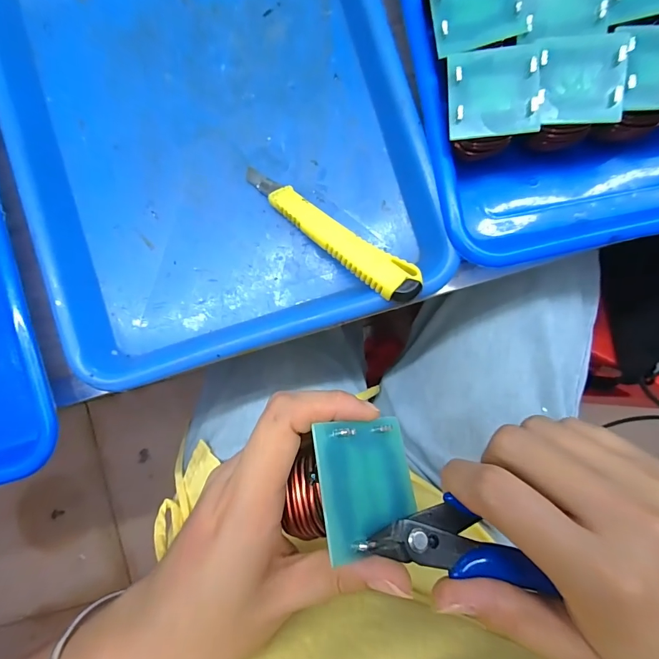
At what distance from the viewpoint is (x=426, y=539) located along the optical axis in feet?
0.43

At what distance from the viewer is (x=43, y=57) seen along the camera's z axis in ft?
0.86

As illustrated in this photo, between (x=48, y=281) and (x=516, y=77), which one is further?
(x=48, y=281)

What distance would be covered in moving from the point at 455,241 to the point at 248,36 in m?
0.20

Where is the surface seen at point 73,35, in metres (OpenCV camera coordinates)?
(-0.178, -0.205, 0.264)

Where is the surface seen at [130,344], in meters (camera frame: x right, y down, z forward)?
(-0.134, 0.010, 0.255)

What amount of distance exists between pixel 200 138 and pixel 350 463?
237mm

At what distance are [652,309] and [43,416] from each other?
0.60 meters

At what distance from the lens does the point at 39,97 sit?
0.845ft

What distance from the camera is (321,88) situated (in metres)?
0.26

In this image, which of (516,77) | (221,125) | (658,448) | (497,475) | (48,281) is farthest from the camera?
(658,448)

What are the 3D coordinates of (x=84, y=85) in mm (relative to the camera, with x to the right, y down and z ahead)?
(-170, -170, 263)

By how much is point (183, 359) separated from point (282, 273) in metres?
0.08

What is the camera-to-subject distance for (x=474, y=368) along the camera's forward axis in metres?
0.33

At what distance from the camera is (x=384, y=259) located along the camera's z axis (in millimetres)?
222

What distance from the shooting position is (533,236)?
0.24 m

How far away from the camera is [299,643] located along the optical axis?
0.17 m

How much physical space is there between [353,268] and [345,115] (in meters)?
0.11

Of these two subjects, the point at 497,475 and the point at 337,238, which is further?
the point at 337,238

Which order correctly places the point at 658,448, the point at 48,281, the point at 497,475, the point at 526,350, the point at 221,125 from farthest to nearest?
the point at 658,448, the point at 526,350, the point at 221,125, the point at 48,281, the point at 497,475

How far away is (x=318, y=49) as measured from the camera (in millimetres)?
258

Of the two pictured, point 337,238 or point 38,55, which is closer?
point 337,238

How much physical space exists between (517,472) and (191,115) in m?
0.29
